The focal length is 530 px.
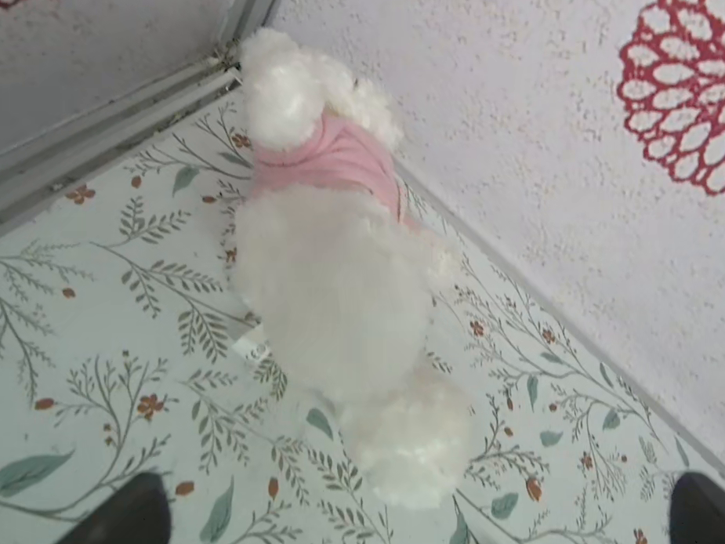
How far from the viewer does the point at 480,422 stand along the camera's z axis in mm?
430

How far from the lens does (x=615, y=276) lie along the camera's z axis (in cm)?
51.9

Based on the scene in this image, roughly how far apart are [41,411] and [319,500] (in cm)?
15.8

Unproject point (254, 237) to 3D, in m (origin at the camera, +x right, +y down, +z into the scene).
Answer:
(-0.065, -0.022, 0.340)

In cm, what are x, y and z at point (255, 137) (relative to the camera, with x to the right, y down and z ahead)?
(-6.3, -7.7, 32.0)

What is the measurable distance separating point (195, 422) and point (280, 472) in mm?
58

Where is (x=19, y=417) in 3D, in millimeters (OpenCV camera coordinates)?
(-170, 66, 302)

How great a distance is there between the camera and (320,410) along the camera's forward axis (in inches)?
14.71

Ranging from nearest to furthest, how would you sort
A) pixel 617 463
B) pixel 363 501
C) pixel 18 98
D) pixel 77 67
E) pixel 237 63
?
pixel 363 501
pixel 18 98
pixel 77 67
pixel 617 463
pixel 237 63

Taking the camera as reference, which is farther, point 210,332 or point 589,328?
point 589,328

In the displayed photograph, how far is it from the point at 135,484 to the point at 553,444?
418mm

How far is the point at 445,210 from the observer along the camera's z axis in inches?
21.83

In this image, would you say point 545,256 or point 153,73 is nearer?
point 153,73

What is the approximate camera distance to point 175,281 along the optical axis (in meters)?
0.369

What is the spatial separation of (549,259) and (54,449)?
0.439m

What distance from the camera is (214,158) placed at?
43.0 cm

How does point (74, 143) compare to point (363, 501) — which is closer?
point (363, 501)

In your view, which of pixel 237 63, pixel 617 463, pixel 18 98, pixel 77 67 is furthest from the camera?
pixel 237 63

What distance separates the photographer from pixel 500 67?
0.455 meters

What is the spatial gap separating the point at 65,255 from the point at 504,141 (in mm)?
365

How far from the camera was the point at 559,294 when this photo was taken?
0.556 meters

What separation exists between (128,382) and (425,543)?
20.6cm

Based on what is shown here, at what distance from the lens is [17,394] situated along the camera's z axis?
306 mm
